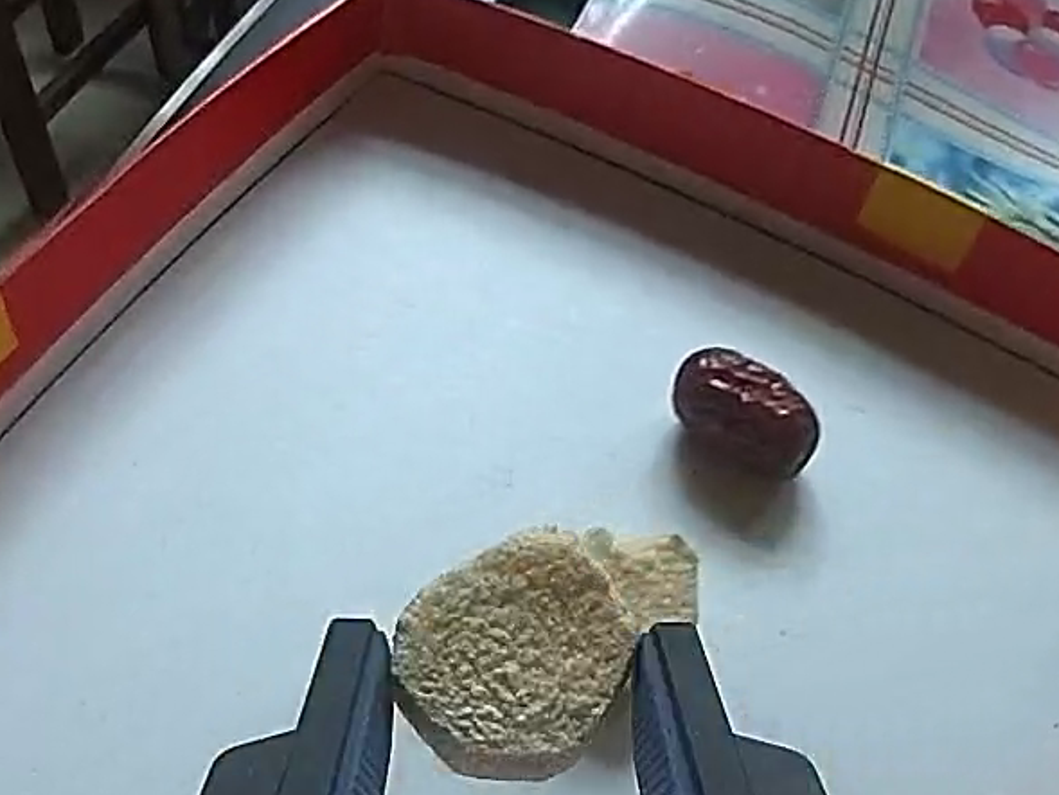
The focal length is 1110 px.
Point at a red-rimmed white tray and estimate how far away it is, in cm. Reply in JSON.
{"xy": [374, 321], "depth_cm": 21.6}
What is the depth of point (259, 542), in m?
0.185
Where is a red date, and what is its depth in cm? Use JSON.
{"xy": [745, 410], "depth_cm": 18.9}
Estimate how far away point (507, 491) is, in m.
0.194
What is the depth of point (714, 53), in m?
0.271
